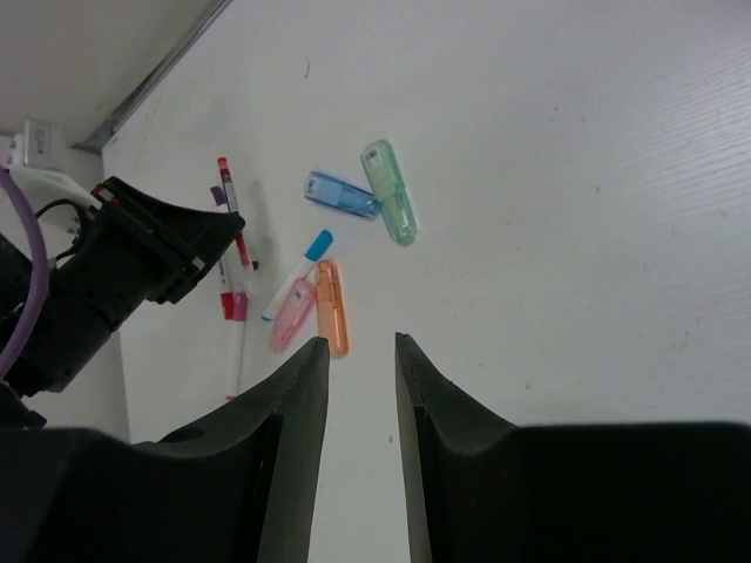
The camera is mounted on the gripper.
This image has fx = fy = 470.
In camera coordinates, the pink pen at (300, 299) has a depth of 42.7 cm.
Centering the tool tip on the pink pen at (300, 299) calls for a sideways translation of 6.4 cm to the left.
